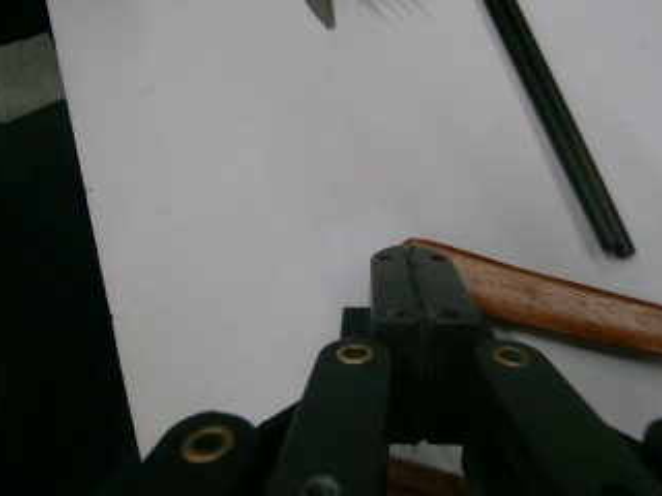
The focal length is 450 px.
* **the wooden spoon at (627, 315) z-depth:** 99 mm
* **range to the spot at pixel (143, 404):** 120 mm
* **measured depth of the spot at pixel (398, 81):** 154 mm
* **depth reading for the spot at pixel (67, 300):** 249 mm
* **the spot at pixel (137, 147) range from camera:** 165 mm
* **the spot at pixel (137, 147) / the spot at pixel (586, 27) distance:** 162 mm
